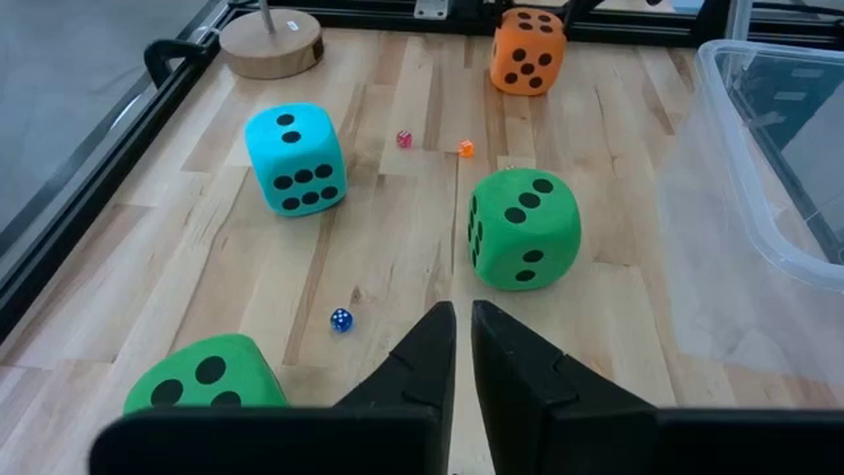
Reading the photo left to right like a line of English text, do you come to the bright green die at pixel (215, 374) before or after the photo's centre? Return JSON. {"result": "before"}
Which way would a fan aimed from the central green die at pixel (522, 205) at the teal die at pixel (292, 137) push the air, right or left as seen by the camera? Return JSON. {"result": "left"}
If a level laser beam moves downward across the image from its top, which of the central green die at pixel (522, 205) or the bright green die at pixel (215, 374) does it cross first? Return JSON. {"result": "the central green die"}
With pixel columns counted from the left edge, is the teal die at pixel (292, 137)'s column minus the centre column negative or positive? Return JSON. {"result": "negative"}
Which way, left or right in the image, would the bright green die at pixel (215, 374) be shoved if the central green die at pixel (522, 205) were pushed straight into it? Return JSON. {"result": "left"}
